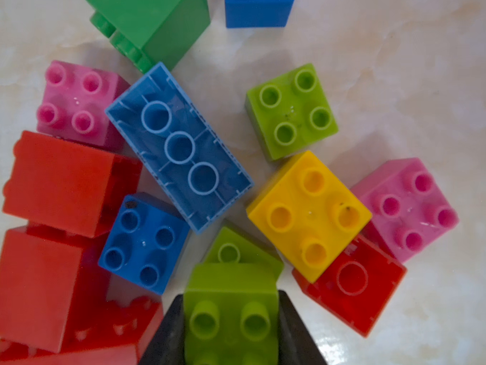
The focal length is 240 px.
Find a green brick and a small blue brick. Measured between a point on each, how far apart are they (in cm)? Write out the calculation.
Green brick: at (234, 246), depth ≈ 10.7 cm
Small blue brick: at (194, 167), depth ≈ 10.0 cm
Gap in the image plane ≈ 3.7 cm
Depth gap = 10.7 - 10.0 = 0.7 cm
Total distance = sqrt(gap in the image plane^2 + depth gap^2) = sqrt(3.7^2 + 0.7^2) = 3.8 cm
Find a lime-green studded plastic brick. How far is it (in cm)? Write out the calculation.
Position in the image: (287, 105)
Opposite edges: (254, 128), (325, 97)
Apparent size = sqrt((325 - 254)^2 + (128 - 97)^2) = 77 px
Real size ≈ 3.3 cm
Depth = focal length * real size / apparent size = 240 * 3.3 / 77 = 10.3 cm
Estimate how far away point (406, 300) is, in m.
0.121
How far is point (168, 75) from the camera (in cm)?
10.2
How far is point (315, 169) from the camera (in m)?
0.082
